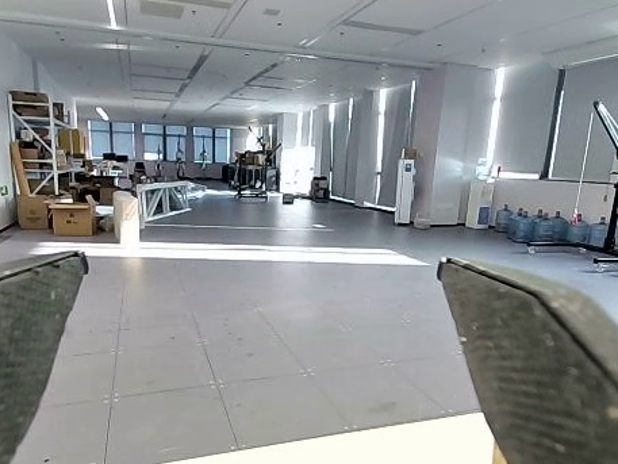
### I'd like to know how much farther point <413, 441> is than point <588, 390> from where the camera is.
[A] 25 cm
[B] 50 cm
[B] 50 cm

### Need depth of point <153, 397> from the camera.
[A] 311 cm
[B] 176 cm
[B] 176 cm

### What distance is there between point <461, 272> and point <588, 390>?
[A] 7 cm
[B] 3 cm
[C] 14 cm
[B] 3 cm

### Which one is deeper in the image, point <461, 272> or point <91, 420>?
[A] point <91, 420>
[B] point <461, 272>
[A] point <91, 420>

